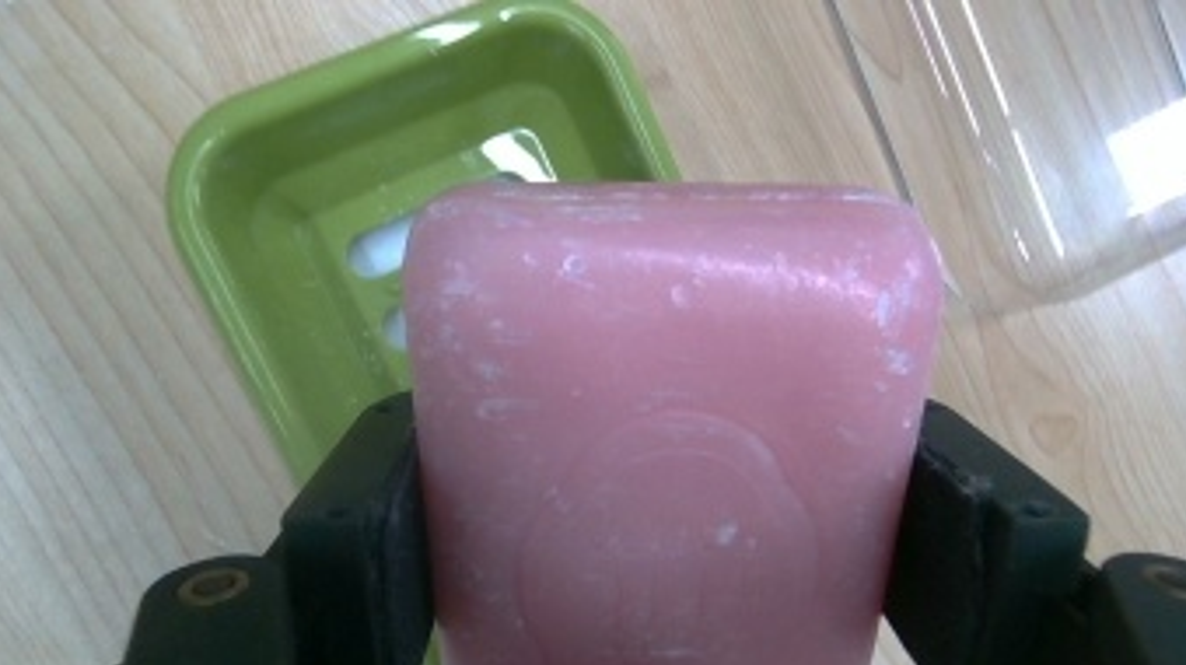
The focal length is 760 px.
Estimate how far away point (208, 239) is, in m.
0.134
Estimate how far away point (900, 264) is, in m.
0.069
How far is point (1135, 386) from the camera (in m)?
0.205
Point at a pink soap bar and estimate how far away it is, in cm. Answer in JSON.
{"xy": [673, 337], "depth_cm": 6.9}
